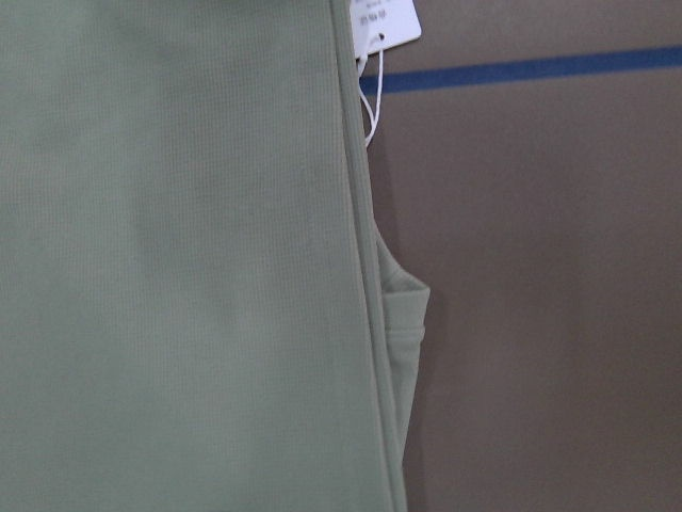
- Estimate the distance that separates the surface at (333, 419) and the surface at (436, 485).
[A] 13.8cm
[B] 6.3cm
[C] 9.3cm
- B
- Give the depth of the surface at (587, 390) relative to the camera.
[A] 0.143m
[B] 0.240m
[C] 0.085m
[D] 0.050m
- B
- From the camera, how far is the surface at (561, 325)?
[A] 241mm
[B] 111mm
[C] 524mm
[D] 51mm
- A
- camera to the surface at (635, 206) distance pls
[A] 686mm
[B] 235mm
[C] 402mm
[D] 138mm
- B
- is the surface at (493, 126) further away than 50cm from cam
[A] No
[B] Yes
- A
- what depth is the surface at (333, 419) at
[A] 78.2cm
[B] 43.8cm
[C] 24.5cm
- C
